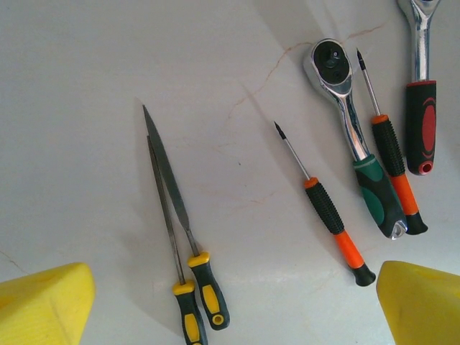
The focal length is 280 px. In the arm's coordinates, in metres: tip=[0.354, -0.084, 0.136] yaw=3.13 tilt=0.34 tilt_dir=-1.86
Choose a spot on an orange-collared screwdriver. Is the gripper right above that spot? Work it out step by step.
Orange-collared screwdriver: at (364, 277)
Where the gripper would land: (219, 200)
Error right in the picture ≈ 0.111 m
Error up in the picture ≈ -0.063 m
Picture right, in the arm's axes = (cos(yaw), sin(yaw)) = (cos(3.13), sin(3.13)) = (-1.000, 0.012)
Picture up, in the arm's axes = (-sin(yaw), cos(yaw)) = (-0.012, -1.000)
Move = error right * picture right + error up * picture up = 0.111 * (-1.000, 0.012) + (-0.063) * (-0.012, -1.000) = (-0.110, 0.064) m
New position = tip + move = (0.354, -0.084) + (-0.110, 0.064) = (0.244, -0.020) m
Length of the move = sqrt((-0.110)^2 + 0.064^2) = 0.127 m
Lined up (within 0.02 m)? 0.127 >= 0.02, so no
